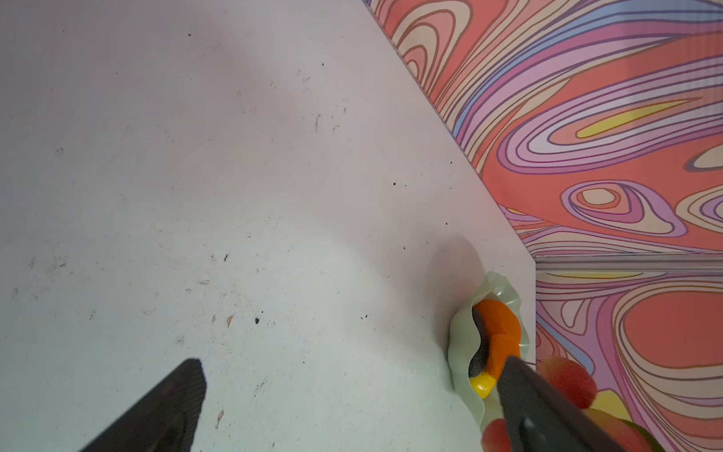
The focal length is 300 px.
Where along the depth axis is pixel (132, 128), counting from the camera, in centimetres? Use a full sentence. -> Relative to the camera, pixel (132, 128) sits at a depth of 19.3 cm.
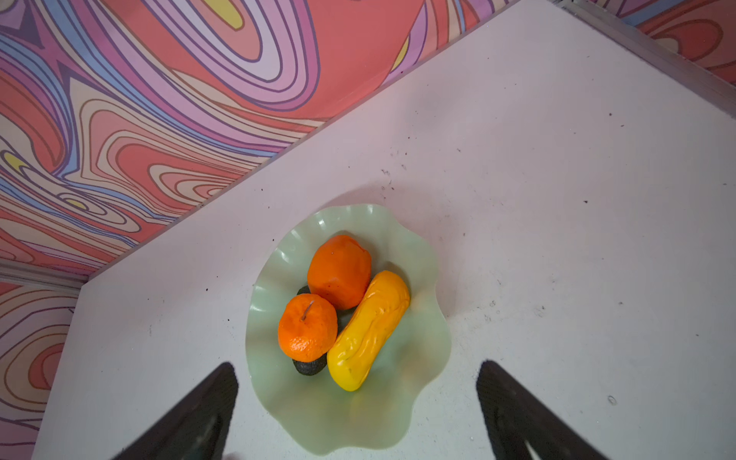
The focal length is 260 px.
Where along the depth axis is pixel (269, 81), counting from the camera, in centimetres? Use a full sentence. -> Relative to the camera, pixel (269, 81) sits at a depth of 43.4 cm.
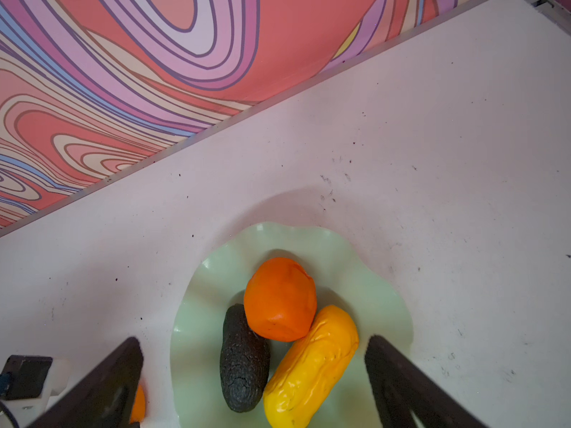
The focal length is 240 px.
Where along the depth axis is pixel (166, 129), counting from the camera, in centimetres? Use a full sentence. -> Relative to the camera, pixel (166, 129) sits at a depth of 41.9 cm.
